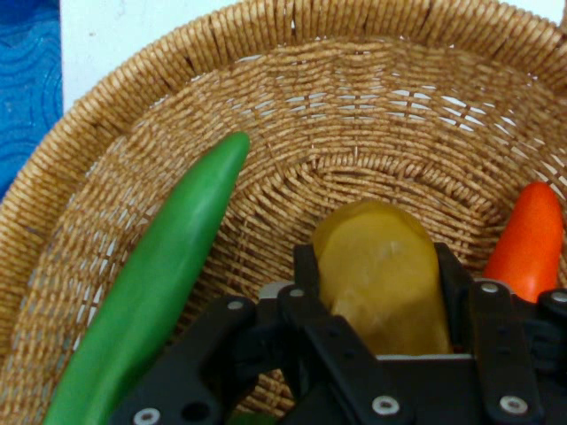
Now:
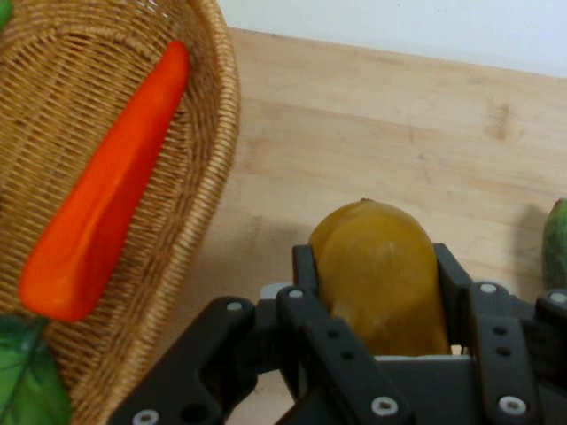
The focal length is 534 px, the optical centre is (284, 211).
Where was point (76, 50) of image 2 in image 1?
[348, 194]
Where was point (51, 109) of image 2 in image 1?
hidden
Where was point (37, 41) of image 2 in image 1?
[283, 183]
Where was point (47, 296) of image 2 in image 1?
out of view
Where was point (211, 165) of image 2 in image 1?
out of view
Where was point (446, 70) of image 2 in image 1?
out of view
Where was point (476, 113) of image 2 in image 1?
out of view
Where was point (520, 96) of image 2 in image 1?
out of view
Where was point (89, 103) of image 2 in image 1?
hidden
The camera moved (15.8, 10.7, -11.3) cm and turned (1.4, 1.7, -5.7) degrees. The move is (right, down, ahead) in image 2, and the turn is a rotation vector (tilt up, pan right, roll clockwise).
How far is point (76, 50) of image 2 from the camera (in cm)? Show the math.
In image 1: (348, 194)
Lens distortion: small
Without the rotation = (348, 194) rotated by (-1.4, -1.7, 5.7) degrees = (333, 213)
Parallax in x = 333 − 76 = 257 px
Pixels from centre = 333 − 284 = 49 px
Depth = (focal length × move right − pixels from centre × move ahead) ÷ parallax = (534 × 15.8 − 49 × (-11.3)) ÷ 257 = (8437.2 − (-553.7)) ÷ 257 = 8990.9 ÷ 257 = 35.0 cm
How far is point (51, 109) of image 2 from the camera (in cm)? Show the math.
In image 1: hidden, so can't triangulate
Depth by eye ≈ 35.0 cm
